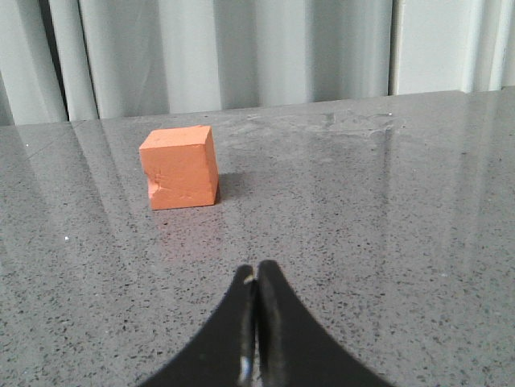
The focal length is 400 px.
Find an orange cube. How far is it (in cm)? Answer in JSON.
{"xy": [178, 156], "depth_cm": 35.2}
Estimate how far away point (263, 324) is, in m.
0.09
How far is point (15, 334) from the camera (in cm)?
23.8
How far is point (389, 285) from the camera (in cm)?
25.0
